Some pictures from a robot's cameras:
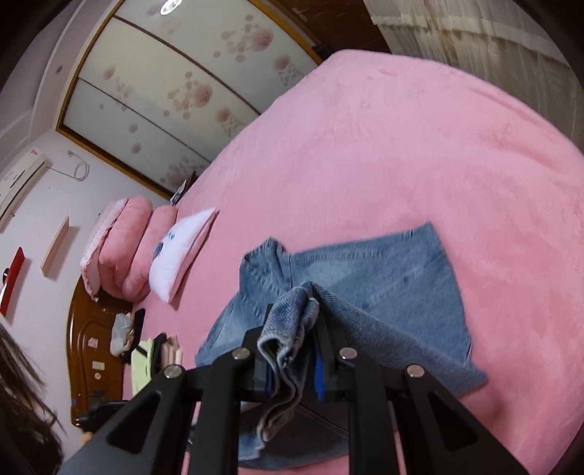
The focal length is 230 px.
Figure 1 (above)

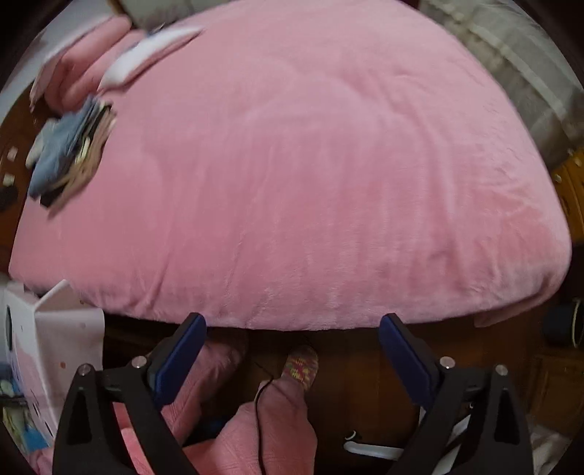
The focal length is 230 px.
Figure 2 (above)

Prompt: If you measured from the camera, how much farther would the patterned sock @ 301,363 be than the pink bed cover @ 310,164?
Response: 15.2 inches.

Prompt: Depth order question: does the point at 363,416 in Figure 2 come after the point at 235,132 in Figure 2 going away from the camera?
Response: Yes.

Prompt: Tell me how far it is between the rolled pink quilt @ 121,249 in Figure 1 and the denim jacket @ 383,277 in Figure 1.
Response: 50.8 inches.

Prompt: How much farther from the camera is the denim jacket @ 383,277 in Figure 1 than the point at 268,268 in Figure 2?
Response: 1.5 inches.

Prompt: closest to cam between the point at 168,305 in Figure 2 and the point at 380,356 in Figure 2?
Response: The point at 168,305 in Figure 2.

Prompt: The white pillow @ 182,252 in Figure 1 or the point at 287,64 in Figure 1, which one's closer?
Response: The white pillow @ 182,252 in Figure 1.

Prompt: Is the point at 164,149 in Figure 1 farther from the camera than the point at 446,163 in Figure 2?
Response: Yes.

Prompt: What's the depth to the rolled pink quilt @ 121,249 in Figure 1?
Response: 38.7 inches.

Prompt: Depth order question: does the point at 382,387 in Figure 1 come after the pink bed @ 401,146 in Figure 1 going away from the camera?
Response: No.

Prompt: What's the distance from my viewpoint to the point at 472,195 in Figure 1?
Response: 8.9 inches.

